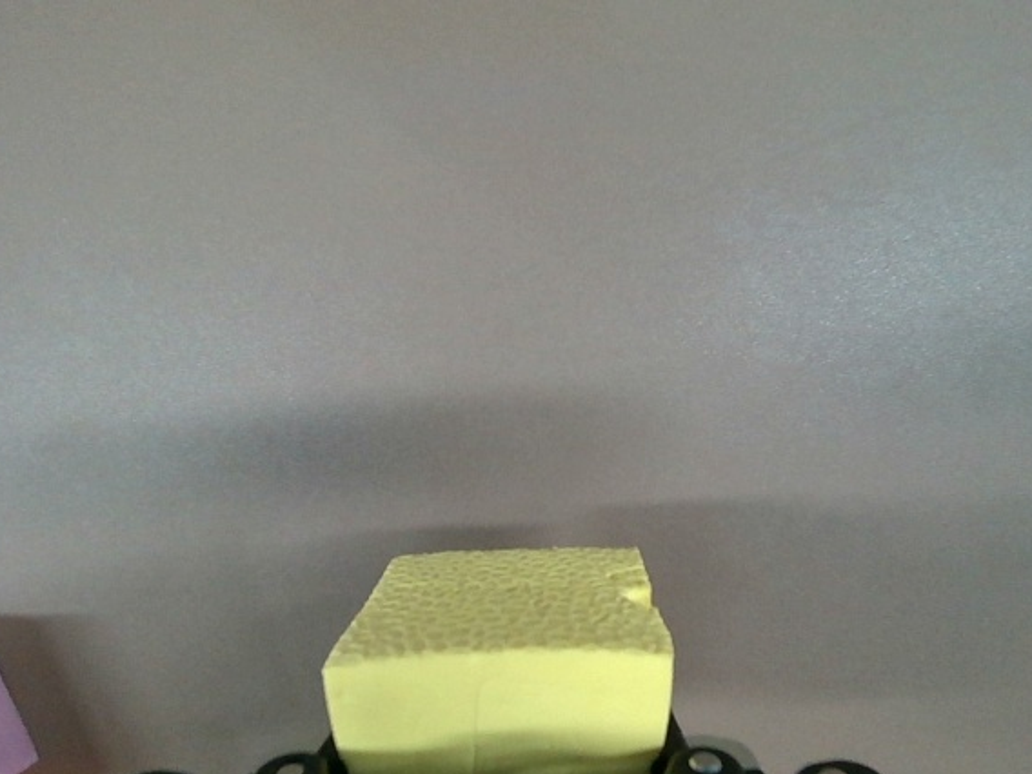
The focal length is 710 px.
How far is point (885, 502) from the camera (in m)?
0.233
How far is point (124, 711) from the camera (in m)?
0.264
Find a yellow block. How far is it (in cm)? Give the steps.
Location: (498, 680)
Endpoints: (329, 710), (669, 710)
Span in pixels = 669 - 329 = 340 px
Physical span ≈ 5.7 cm
Distance from the camera = focal length × physical span / span in pixels = 710 × 5.7 / 340 = 11.9 cm
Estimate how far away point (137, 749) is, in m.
0.265
